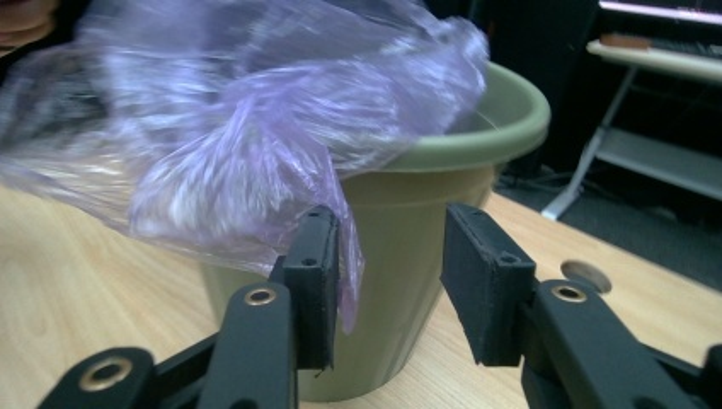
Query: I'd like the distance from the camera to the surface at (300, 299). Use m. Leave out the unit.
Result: 0.071
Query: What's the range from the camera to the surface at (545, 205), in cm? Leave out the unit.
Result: 176.8
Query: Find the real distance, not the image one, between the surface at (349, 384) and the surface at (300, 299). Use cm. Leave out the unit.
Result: 18.8
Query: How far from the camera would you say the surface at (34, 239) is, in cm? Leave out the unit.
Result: 33.9
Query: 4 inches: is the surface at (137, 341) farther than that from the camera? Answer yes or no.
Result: yes
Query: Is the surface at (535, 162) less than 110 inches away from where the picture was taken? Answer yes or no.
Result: yes
